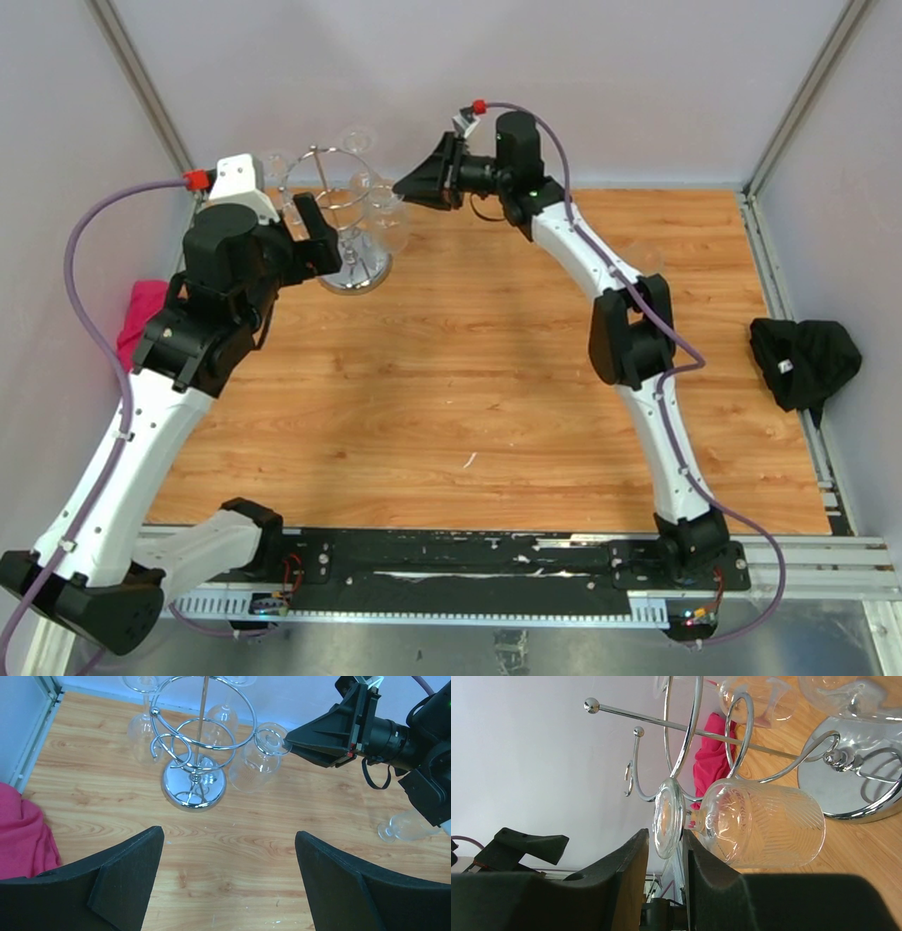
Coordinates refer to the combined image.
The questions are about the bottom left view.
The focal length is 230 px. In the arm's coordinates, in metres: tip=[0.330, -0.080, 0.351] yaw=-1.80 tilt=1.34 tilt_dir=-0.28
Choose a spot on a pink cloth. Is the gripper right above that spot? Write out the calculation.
Pink cloth: at (21, 830)
Spot straight below the gripper: (190, 889)
Error right in the picture: about -0.289 m
Error up in the picture: about 0.072 m
Picture right, in the arm's axes = (cos(yaw), sin(yaw)) = (cos(-1.80), sin(-1.80)) = (-0.227, -0.974)
Picture up, in the arm's axes = (-sin(yaw), cos(yaw)) = (0.974, -0.227)
Move = error right * picture right + error up * picture up = -0.289 * (-0.227, -0.974) + 0.072 * (0.974, -0.227) = (0.136, 0.265) m
New position = tip + move = (0.330, -0.080) + (0.136, 0.265) = (0.466, 0.185) m
Distance to move = sqrt(0.136^2 + 0.265^2) = 0.298 m
Lined up (within 0.02 m)? 0.298 >= 0.02, so no
